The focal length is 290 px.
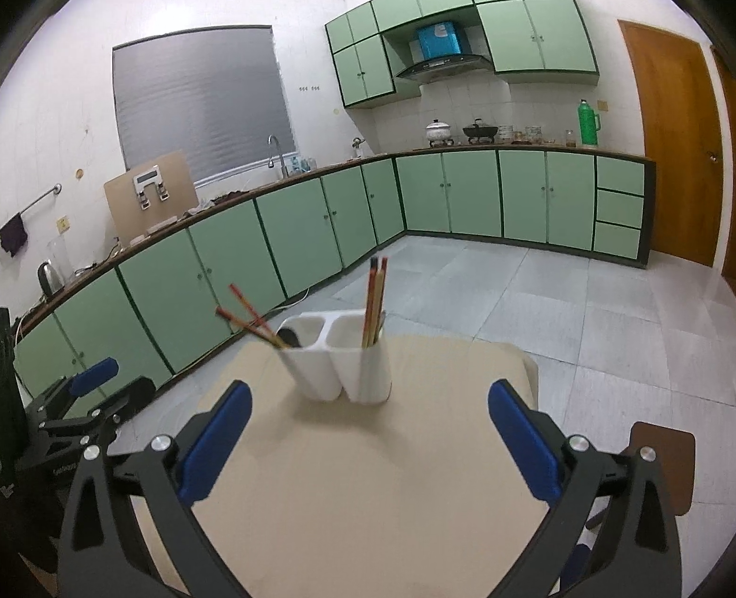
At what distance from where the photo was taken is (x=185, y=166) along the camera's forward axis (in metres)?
1.341

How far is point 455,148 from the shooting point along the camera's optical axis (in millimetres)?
1914

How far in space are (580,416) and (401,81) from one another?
2.730m

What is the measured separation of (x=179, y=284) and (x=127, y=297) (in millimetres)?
312

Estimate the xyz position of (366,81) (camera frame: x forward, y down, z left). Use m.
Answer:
(2.121, -2.021, 0.018)

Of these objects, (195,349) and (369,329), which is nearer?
(369,329)

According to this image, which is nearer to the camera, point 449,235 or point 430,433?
point 430,433

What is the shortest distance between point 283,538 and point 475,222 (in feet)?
7.623

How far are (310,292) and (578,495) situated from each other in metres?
1.988

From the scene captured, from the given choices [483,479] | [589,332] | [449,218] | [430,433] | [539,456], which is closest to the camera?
[539,456]

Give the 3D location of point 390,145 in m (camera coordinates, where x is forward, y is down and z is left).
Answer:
(2.812, -1.667, -0.236)

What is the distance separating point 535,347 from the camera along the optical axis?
3.545 ft

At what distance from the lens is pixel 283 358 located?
38.0 cm

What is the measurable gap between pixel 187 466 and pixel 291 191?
1811 mm

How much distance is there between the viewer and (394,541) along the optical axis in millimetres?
224

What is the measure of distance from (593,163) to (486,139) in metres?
0.940

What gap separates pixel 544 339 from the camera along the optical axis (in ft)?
3.623

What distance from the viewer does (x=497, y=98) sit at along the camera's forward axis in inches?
72.55

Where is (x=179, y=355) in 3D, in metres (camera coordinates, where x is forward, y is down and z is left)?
(1.336, 0.310, 1.051)

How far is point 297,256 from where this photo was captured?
1.814m

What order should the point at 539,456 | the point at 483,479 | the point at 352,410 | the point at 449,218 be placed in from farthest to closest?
the point at 449,218
the point at 352,410
the point at 483,479
the point at 539,456

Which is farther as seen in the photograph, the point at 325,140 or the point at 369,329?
the point at 325,140

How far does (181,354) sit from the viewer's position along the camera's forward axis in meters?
1.346
